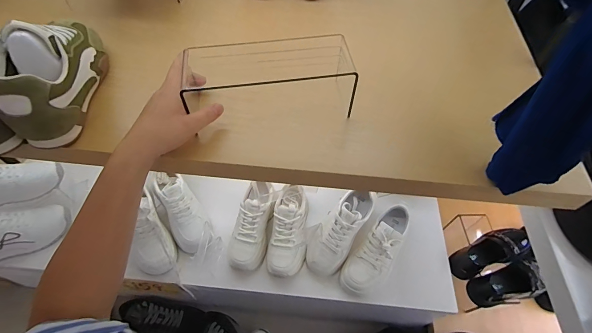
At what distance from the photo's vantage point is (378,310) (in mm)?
939

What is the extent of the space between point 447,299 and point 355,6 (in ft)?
2.16

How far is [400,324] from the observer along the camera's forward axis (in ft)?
2.95

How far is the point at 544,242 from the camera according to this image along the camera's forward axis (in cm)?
47.1

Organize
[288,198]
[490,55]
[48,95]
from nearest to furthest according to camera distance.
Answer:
1. [48,95]
2. [490,55]
3. [288,198]

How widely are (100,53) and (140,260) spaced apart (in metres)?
0.45

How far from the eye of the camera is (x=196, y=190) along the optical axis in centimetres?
104.6

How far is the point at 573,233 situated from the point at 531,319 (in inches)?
20.64

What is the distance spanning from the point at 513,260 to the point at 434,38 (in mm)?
582

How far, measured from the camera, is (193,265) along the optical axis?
0.74m

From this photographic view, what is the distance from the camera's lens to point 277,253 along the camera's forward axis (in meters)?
0.72

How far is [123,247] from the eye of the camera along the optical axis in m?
0.36

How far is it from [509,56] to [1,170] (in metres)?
1.11

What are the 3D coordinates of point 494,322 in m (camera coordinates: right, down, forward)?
(0.552, 0.433, 0.858)

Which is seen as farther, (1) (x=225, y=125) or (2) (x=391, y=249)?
(2) (x=391, y=249)

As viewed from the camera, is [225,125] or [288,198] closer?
[225,125]

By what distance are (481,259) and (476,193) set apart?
0.49 metres

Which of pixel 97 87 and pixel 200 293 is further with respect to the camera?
pixel 200 293

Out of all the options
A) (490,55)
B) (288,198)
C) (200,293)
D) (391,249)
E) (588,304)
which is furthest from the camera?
(200,293)

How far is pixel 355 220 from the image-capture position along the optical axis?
692mm

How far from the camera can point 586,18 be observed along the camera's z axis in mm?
253

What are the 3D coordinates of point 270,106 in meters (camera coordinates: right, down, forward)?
(-0.037, -0.089, 0.453)

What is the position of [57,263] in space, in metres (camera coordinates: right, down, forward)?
(-0.258, 0.105, 0.334)
